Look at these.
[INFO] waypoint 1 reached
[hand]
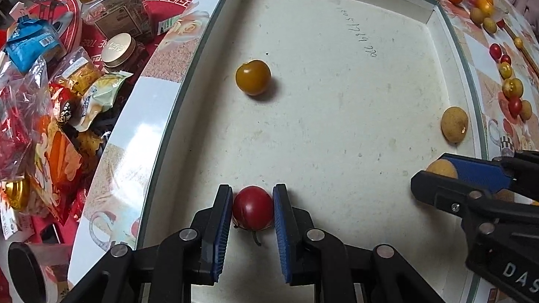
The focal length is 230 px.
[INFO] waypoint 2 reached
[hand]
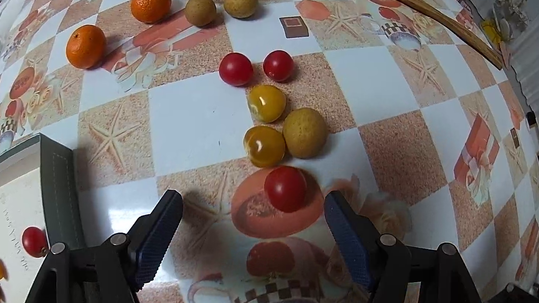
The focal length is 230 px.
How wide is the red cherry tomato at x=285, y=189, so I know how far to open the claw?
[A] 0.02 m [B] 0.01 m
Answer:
A
